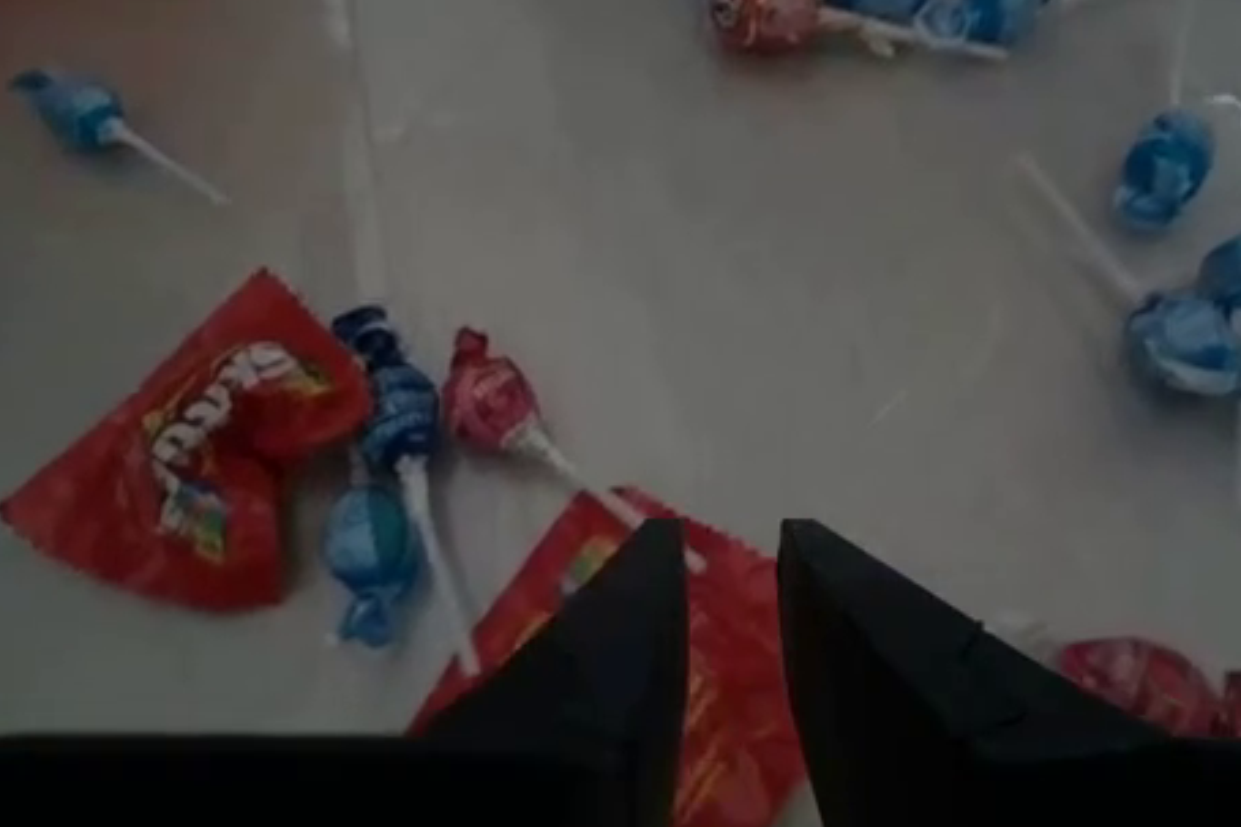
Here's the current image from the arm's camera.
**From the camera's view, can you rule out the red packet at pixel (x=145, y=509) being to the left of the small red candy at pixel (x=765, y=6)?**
no

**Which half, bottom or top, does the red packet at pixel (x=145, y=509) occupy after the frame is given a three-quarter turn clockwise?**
bottom

